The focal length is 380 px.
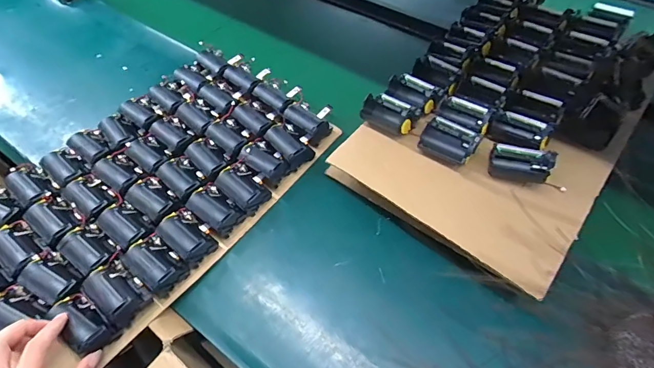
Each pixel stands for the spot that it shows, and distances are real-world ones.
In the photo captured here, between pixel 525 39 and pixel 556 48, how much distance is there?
0.046 m

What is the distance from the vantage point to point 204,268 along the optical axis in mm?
485

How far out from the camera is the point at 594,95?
540mm

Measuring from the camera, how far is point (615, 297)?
0.472m

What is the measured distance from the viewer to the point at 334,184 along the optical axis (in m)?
0.557

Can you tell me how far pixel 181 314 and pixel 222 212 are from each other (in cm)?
13.6

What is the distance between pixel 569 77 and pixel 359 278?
16.45 inches

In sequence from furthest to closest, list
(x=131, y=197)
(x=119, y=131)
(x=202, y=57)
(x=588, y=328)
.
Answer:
(x=202, y=57) > (x=119, y=131) > (x=131, y=197) > (x=588, y=328)

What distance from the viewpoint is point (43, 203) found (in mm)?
485

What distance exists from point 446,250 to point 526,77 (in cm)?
28.1

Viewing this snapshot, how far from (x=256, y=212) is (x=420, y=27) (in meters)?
0.504

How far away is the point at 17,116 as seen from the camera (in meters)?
0.636

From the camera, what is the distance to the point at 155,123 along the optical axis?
58.0 centimetres

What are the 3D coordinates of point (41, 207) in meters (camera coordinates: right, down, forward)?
(-0.373, 0.031, 0.480)

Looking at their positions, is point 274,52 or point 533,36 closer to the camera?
point 533,36

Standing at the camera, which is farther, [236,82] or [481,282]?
[236,82]

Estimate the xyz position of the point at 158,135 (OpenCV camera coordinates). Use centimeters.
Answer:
(-25.8, -7.4, 56.9)

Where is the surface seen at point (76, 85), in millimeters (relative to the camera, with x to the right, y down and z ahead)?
(-468, -183, 690)

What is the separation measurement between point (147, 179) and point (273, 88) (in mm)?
240

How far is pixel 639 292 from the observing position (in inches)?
18.70

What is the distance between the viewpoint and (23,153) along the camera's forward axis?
1.975 ft

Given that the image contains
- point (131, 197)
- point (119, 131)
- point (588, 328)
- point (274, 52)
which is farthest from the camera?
point (274, 52)

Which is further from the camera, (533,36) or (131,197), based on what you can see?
(533,36)
